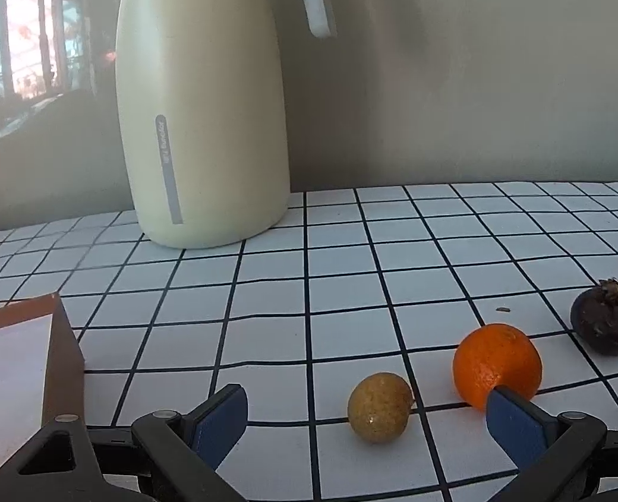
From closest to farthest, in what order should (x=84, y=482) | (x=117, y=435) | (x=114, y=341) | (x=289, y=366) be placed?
(x=84, y=482)
(x=117, y=435)
(x=289, y=366)
(x=114, y=341)

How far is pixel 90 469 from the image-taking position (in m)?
0.070

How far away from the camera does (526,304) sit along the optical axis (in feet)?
0.796

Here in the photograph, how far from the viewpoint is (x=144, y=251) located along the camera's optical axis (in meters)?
0.348

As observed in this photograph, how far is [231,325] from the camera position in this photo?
0.822 ft

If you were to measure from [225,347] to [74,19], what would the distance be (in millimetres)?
398

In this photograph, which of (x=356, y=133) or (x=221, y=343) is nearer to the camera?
(x=221, y=343)

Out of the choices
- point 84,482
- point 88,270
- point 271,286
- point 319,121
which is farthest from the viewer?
point 319,121

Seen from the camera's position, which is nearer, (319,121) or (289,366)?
(289,366)

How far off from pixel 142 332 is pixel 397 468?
168mm

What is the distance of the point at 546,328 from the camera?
220 mm

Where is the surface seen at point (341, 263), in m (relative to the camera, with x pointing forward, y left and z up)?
(0.304, -0.022, -0.009)

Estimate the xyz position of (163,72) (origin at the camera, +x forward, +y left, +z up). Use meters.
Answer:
(0.282, 0.104, 0.124)

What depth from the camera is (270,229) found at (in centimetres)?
36.1

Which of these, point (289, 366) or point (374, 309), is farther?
point (374, 309)

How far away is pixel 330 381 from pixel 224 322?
0.080 meters

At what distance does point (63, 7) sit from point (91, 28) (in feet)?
0.159

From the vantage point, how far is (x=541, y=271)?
27.3 cm

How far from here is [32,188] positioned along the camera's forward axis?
464 mm

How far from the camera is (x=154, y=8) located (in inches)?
10.51

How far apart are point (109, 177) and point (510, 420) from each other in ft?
1.538

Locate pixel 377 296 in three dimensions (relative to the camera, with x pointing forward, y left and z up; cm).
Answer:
(26.4, -4.1, -2.7)

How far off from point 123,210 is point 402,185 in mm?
310
